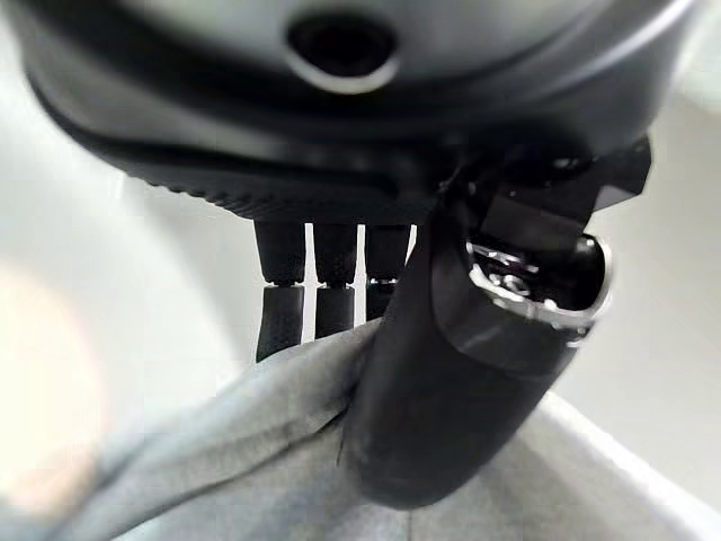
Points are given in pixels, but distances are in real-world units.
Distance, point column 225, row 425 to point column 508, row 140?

Around 91 mm, point to point.

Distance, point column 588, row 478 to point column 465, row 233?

Around 67 mm, point to point.

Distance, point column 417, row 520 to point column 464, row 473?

Around 22 mm, point to point.

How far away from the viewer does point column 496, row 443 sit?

Roughly 74 mm from the viewpoint.

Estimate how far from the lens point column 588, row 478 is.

Point column 588, row 478 sits about 81 mm away.

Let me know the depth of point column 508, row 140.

It's 56 mm away.

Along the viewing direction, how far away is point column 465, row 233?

Estimated at 62 mm.

